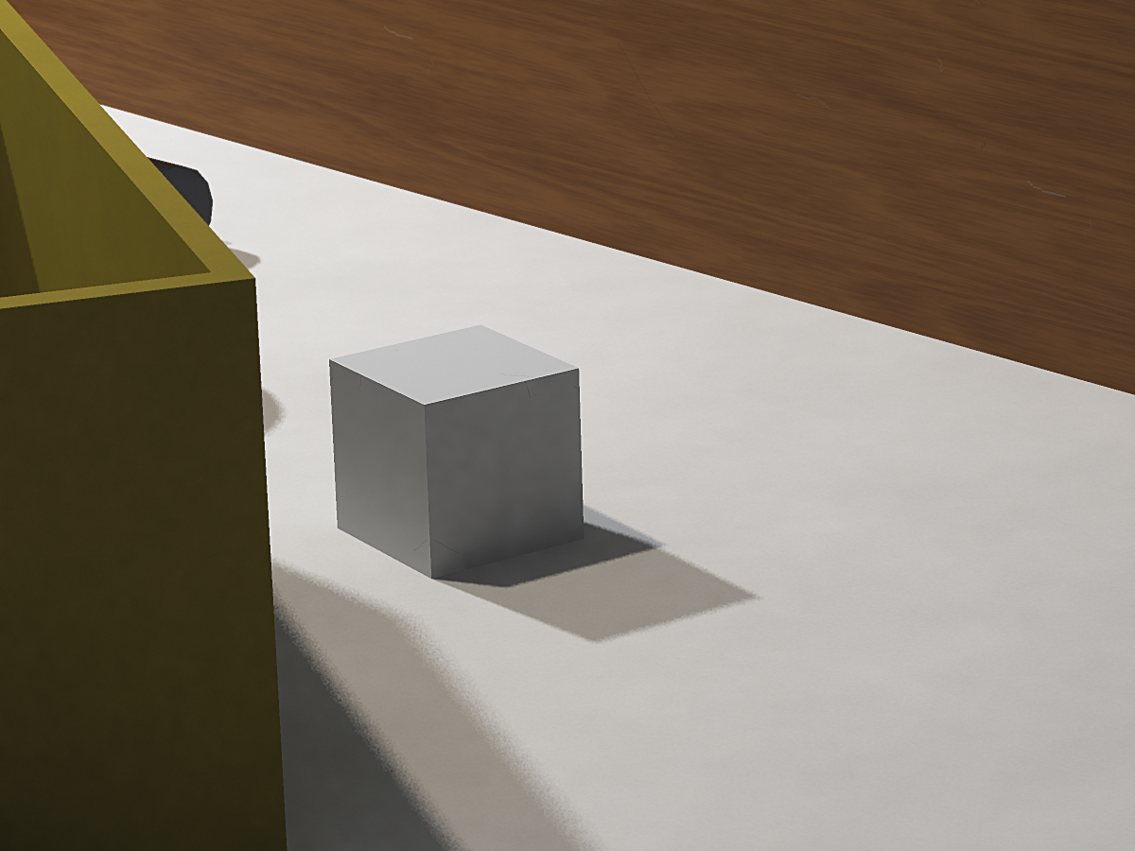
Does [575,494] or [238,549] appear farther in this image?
[575,494]

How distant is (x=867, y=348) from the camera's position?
112.2 cm

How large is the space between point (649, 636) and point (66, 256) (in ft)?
0.501

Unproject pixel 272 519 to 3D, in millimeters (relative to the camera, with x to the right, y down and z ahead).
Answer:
(-70, 22, 1011)

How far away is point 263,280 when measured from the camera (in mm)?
1195

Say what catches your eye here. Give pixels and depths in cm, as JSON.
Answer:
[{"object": "cube", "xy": [457, 449], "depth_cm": 96.6}]

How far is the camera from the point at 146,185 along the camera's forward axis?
0.848 m

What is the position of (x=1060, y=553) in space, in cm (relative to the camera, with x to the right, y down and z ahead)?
(11.3, 2.9, 97.5)

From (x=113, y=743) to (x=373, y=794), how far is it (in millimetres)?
71

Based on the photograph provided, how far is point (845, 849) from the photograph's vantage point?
2.712 ft

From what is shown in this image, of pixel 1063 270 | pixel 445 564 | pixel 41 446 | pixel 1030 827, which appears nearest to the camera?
pixel 41 446

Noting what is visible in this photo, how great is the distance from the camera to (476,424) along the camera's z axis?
96.7cm

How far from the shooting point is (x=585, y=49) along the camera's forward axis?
120.3 cm

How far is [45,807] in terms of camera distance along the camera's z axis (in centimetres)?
80.5

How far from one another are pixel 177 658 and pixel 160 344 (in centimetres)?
6.2

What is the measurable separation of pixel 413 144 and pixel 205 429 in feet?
1.595

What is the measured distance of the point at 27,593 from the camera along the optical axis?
791 millimetres
